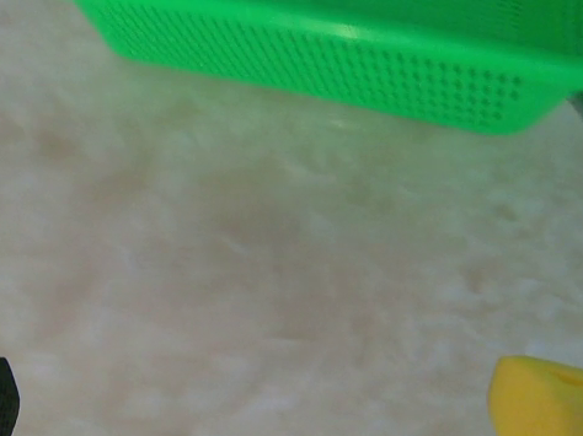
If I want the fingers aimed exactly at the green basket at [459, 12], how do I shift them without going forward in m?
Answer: Shift 0.153 m to the right and 0.043 m up.
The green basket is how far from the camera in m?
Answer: Roughly 0.348 m.
